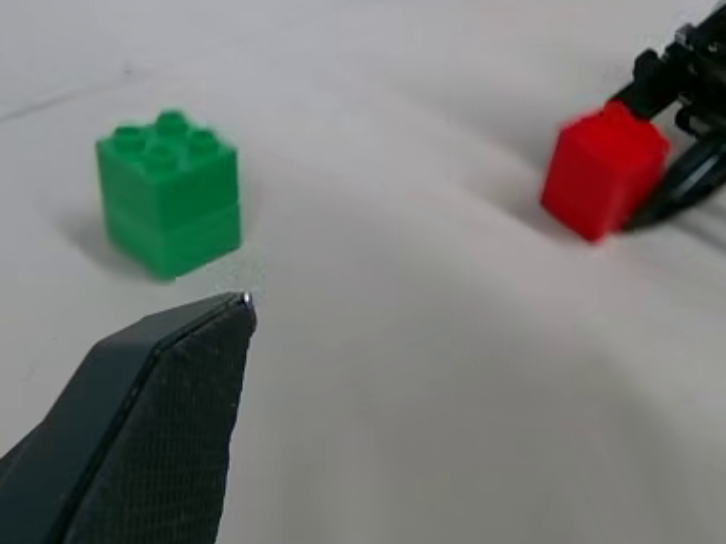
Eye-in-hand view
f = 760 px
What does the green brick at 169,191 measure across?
A gripper closing on the green brick at 169,191 needs an opening of about 4 centimetres.
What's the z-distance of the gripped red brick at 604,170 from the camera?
From the lens, the gripped red brick at 604,170 is about 27 centimetres away.
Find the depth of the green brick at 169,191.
The green brick at 169,191 has a depth from the camera of 22 centimetres.
